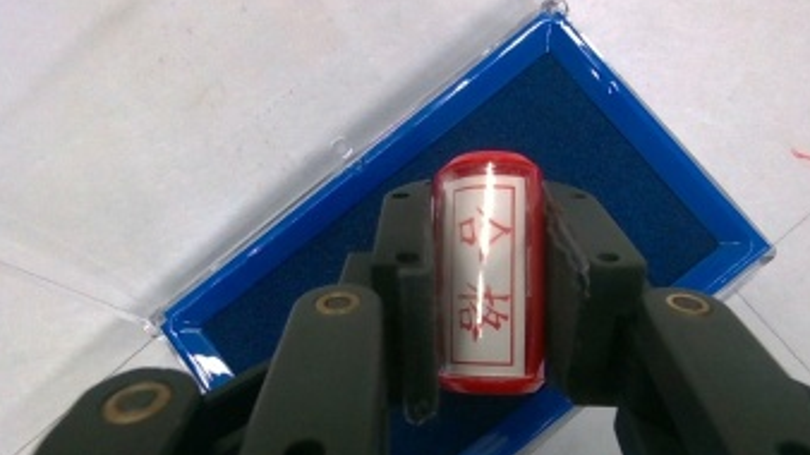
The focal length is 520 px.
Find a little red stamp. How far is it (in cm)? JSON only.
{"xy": [490, 278], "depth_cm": 10.1}
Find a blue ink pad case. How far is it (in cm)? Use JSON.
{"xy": [612, 168], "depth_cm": 13.1}
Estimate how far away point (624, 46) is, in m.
0.15
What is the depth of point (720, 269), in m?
0.13
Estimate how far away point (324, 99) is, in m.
0.15
